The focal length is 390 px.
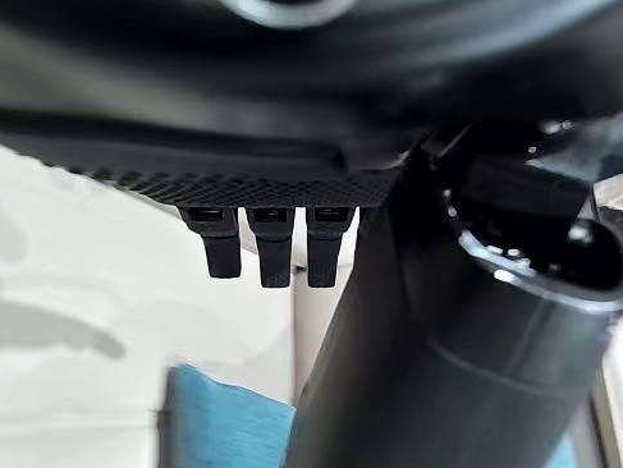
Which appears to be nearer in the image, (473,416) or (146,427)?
(473,416)

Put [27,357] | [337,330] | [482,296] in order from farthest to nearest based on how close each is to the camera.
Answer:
[27,357] > [337,330] > [482,296]

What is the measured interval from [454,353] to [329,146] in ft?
0.127

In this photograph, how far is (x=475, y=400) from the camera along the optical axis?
6.1cm

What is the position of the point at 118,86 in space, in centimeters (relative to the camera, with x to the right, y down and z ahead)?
(-2.7, -2.0, 5.5)

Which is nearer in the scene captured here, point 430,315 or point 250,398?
point 430,315

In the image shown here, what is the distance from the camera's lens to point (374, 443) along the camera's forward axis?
0.073m

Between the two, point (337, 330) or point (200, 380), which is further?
point (200, 380)

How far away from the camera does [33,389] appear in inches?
9.88

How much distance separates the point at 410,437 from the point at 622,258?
46 millimetres

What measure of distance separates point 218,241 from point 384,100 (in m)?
0.107

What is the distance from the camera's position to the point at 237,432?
30.3 cm

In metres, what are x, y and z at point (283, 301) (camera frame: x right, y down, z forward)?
(-0.039, 0.093, 0.534)

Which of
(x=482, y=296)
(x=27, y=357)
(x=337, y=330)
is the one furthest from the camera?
(x=27, y=357)

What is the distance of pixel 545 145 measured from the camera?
0.195ft

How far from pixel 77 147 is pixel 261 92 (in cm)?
3.1

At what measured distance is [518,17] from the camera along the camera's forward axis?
47 millimetres

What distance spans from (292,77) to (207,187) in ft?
0.117

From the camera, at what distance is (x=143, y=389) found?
1.061 feet

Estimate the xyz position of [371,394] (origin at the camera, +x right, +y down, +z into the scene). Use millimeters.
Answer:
(11, 30, 72)

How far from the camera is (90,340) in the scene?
0.289 metres

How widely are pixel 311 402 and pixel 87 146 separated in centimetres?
7.0

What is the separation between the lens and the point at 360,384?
0.074 m
